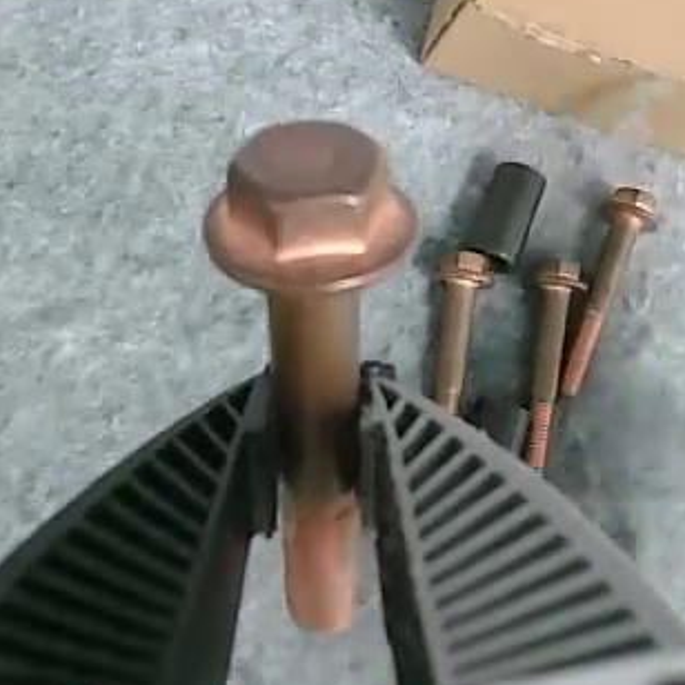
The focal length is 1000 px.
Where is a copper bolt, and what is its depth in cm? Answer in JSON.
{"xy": [561, 281], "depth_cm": 32.5}
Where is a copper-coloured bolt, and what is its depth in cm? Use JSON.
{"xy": [310, 225], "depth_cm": 9.9}
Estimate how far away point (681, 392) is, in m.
0.333
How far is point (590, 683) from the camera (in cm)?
7.7
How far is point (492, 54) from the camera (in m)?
0.328
